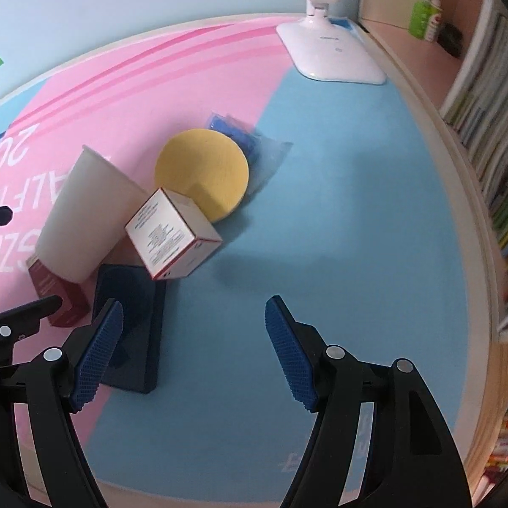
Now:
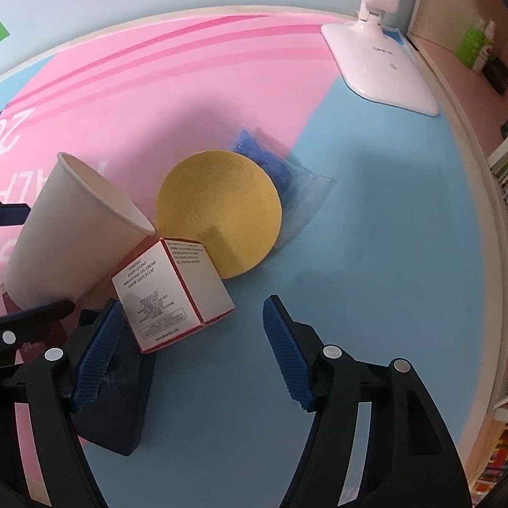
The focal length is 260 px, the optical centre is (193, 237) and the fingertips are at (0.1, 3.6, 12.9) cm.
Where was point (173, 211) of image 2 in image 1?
[167, 179]
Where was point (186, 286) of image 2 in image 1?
[181, 215]
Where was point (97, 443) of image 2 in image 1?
[118, 385]
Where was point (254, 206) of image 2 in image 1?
[227, 166]
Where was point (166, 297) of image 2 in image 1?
[167, 225]
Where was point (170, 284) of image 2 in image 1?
[170, 216]
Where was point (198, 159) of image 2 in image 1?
[181, 138]
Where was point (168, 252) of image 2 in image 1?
[166, 195]
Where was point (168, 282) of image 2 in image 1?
[168, 214]
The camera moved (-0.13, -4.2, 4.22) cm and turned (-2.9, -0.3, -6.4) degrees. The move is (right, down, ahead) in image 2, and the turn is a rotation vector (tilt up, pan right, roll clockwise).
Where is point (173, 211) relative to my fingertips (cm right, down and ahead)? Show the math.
Match in image 1: (167, 179)
Lens distortion: small
Corrected for the turn = (167, 179) rotated by (2.9, 0.3, 6.4) degrees = (175, 163)
Shift in y = 163 - 211 = -48 px
Pixels from centre = 163 - 237 = -74 px
Depth = (focal length * move down - pixels from centre * move ahead) / shift = (260 * (-4.2) - (-74) * 4.22) / (-48) = (-1092 - (-312.28)) / (-48) = -779.72 / (-48) = 16.2 cm
Right of the camera = (x - centre x) * depth / focal length = (173 - 193) * 16.2 / 260 = -1.2 cm
Down from the camera = (y - centre y) * depth / focal length = (211 - 237) * 16.2 / 260 = -1.6 cm
From the fingertips = (right, down, depth) - fingertips = (-1.2, -1.6, 16.2) - (0.1, 3.6, 12.9) = (-1.3, -5.2, 3.3) cm
Between the fingers? no
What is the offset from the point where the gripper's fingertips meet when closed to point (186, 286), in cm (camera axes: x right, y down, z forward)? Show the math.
Match in image 1: (181, 215)
Lens distortion: small
Corrected for the turn = (181, 215) rotated by (2.9, 0.3, 6.4) degrees = (186, 201)
Shift in y = 201 - 286 = -85 px
Pixels from centre = 201 - 237 = -36 px
Depth = (focal length * move down - pixels from centre * move ahead) / shift = (260 * (-4.2) - (-36) * 4.22) / (-85) = (-1092 - (-151.92)) / (-85) = -940.08 / (-85) = 11.1 cm
Right of the camera = (x - centre x) * depth / focal length = (186 - 193) * 11.1 / 260 = -0.3 cm
Down from the camera = (y - centre y) * depth / focal length = (286 - 237) * 11.1 / 260 = 2.1 cm
From the fingertips = (right, down, depth) - fingertips = (-0.3, 2.1, 11.1) - (0.1, 3.6, 12.9) = (-0.4, -1.5, -1.8) cm
Between the fingers? no
